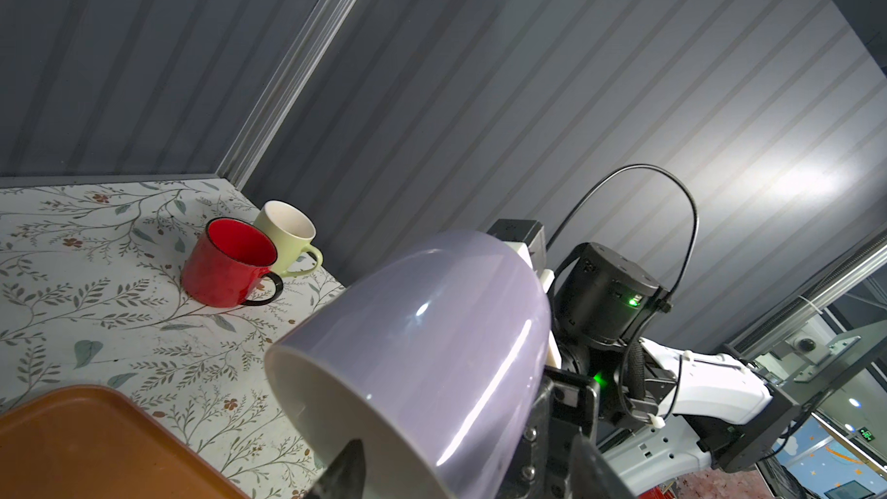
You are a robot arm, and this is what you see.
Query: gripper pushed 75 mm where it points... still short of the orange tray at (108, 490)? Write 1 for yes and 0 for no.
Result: 1
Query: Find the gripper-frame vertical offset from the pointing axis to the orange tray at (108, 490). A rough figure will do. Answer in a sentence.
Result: It's 180 mm down.
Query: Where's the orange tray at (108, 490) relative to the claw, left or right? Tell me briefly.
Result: Left.
